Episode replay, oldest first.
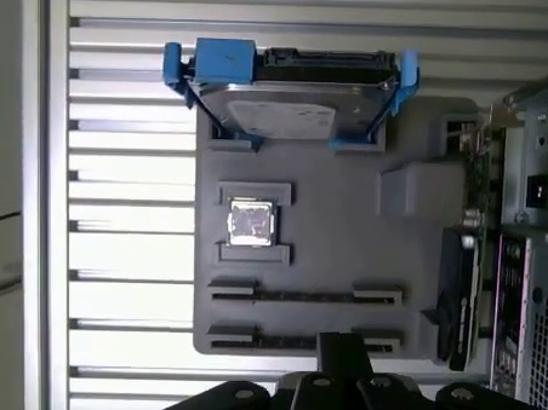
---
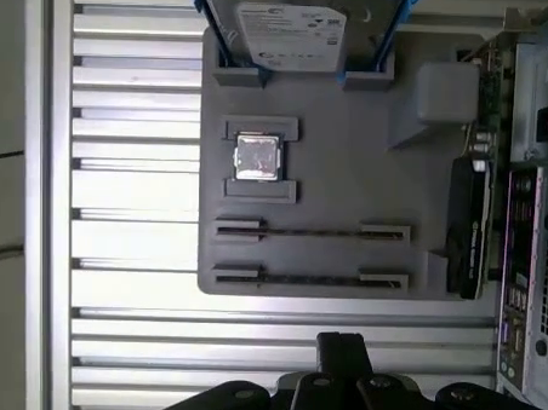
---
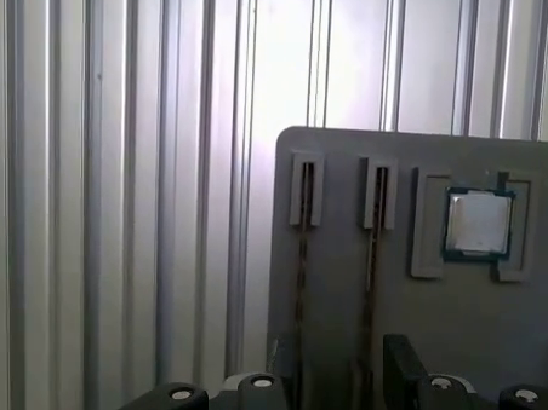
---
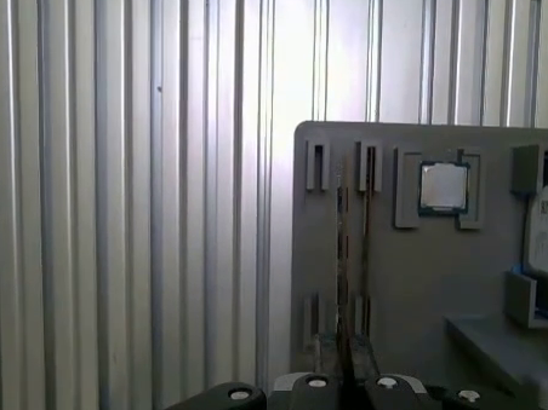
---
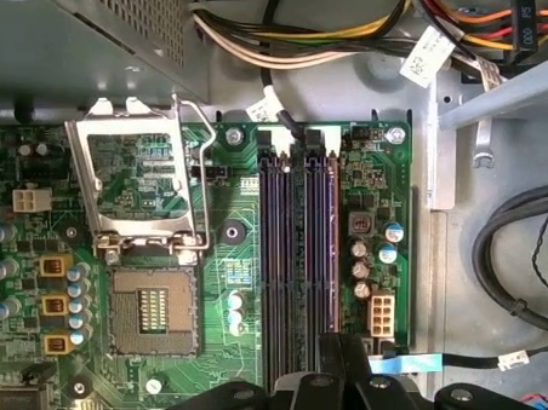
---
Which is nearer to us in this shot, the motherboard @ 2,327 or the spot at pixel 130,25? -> spot at pixel 130,25
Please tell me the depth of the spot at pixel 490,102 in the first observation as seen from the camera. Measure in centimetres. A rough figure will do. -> 37
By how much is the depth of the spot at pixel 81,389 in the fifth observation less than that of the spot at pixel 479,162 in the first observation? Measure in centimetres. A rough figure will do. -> 7
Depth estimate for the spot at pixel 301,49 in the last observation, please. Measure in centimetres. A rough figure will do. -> 21
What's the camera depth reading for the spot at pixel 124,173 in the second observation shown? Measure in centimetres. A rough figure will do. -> 38
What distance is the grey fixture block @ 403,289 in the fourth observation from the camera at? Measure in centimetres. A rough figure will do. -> 34
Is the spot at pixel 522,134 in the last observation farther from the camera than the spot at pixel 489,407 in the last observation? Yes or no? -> Yes.
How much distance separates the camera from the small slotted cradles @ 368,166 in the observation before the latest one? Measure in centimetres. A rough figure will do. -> 33
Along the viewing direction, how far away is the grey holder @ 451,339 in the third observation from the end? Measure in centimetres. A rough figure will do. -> 25
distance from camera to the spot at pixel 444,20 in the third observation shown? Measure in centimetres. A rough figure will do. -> 25
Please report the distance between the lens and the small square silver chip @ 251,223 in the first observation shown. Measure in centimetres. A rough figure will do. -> 36
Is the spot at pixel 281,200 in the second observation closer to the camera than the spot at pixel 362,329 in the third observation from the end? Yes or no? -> No.
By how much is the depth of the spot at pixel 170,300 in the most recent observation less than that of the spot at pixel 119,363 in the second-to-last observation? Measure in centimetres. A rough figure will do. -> 14
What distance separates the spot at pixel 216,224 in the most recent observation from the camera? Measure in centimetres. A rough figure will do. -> 22
